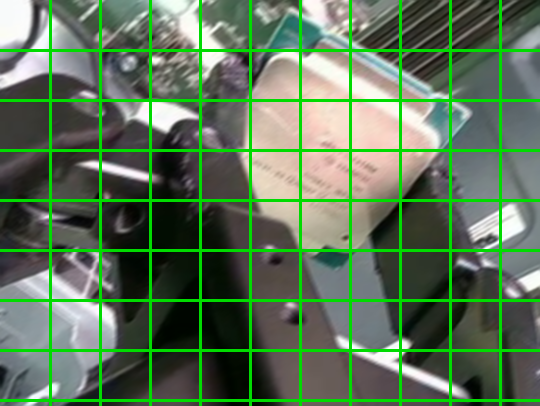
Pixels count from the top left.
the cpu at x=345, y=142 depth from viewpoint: 5.7 inches
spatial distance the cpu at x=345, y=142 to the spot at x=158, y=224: 2.0 inches
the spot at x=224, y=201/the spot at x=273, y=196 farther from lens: the spot at x=273, y=196
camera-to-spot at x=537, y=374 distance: 3.8 inches
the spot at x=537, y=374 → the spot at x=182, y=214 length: 2.3 inches
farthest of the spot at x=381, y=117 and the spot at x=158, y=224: the spot at x=381, y=117
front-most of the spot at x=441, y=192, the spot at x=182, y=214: the spot at x=182, y=214
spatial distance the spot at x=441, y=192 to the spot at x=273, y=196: 1.5 inches
